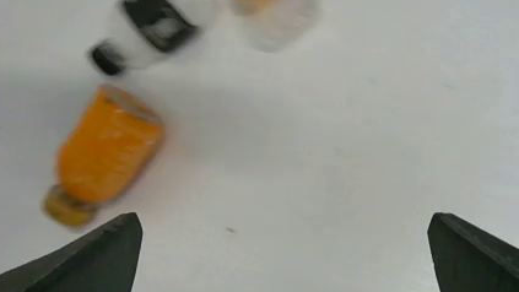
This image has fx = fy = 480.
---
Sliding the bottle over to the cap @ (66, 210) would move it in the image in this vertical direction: down.
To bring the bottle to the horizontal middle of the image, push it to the right.
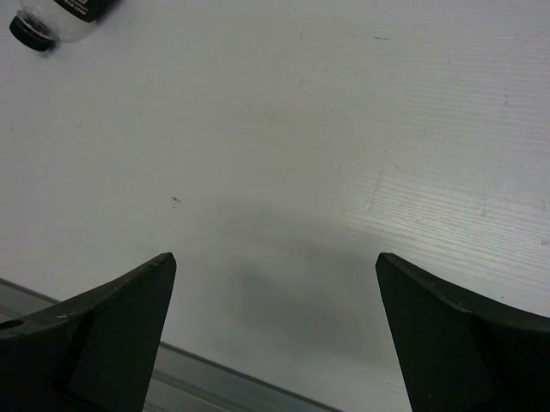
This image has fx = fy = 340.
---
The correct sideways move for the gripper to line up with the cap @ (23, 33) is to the left.
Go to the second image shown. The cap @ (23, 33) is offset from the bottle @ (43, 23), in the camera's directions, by 0.016 m left, 0.011 m down and 0.002 m back.
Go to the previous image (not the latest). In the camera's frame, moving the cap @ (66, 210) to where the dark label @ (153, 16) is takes 0.059 m right, 0.170 m up and 0.044 m forward.
